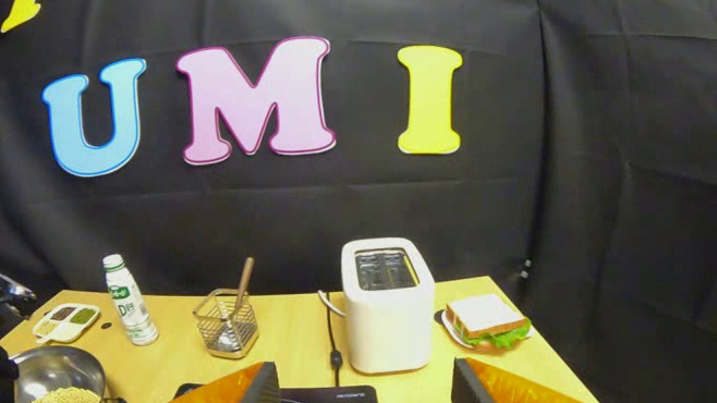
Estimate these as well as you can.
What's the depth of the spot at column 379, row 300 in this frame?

It's about 421 mm away.

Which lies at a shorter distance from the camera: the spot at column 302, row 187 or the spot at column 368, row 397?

Closer: the spot at column 368, row 397

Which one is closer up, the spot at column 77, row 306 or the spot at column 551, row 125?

Should be the spot at column 77, row 306.

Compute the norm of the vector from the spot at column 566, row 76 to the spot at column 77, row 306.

Best guess: 1440 mm.

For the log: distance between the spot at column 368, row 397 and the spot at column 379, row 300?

About 140 mm apart.

